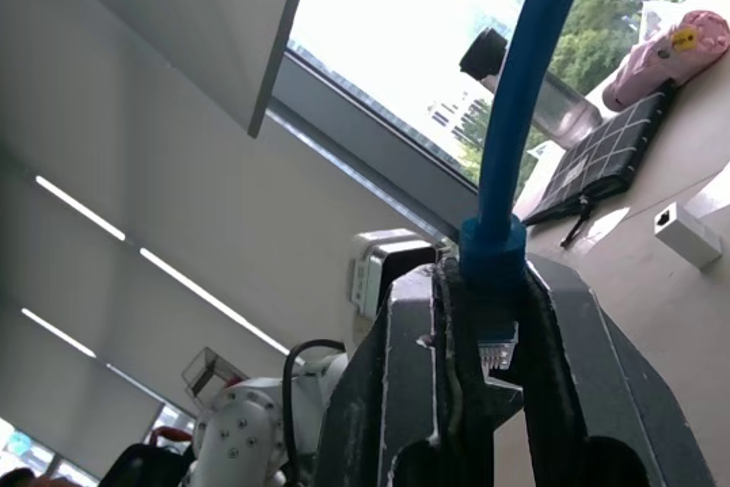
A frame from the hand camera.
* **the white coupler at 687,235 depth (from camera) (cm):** 29.7
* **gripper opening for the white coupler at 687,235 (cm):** 2.2
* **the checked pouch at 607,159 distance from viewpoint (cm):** 51.7
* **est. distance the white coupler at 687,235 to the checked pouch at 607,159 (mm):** 232
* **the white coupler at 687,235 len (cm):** 3.9
